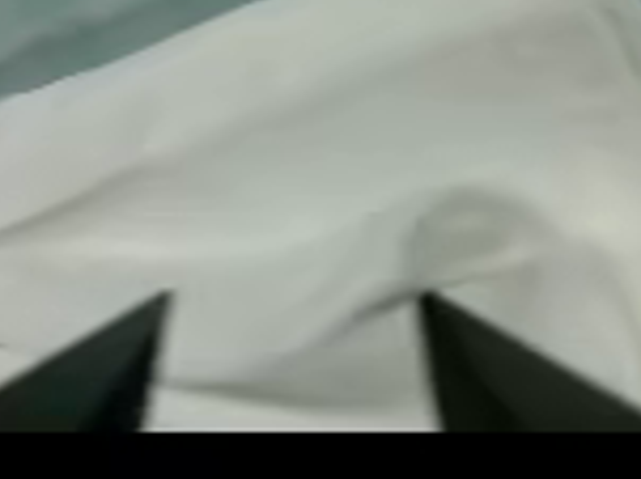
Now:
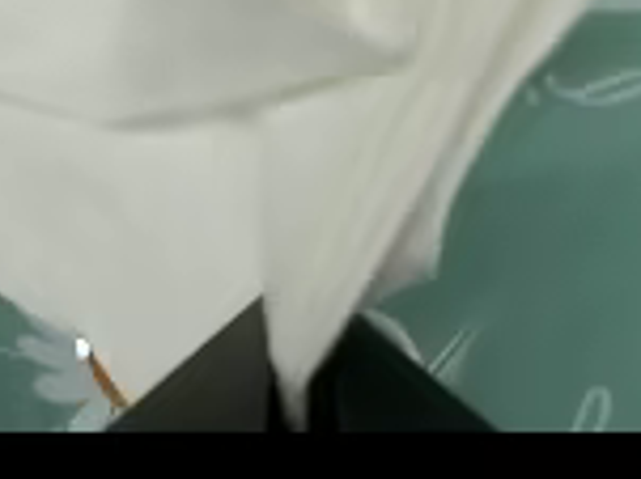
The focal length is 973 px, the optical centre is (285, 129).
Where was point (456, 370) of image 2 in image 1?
out of view
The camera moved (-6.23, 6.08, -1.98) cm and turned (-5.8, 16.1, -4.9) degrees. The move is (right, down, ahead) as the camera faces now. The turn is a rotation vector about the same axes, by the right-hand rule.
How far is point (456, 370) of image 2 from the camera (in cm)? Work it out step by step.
Same point in image 1: out of view, so can't triangulate
Depth ≈ 30.2 cm
